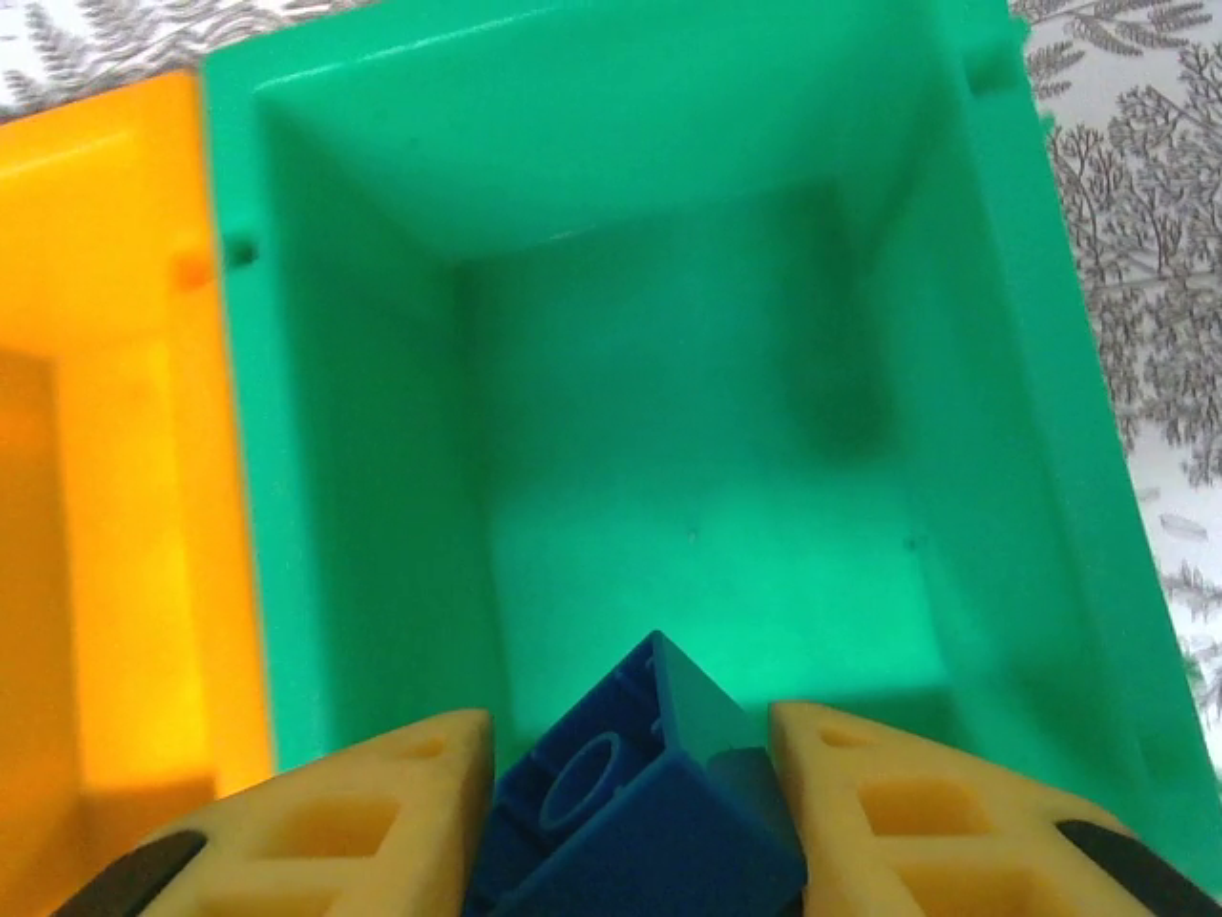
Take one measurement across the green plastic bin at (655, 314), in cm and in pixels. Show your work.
Physical size: about 12.0 cm
Opposite edges: (245, 444), (1116, 444)
Apparent size = 1116 - 245 = 871 px
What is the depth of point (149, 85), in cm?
12.1
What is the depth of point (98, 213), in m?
0.138
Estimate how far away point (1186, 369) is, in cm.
16.2
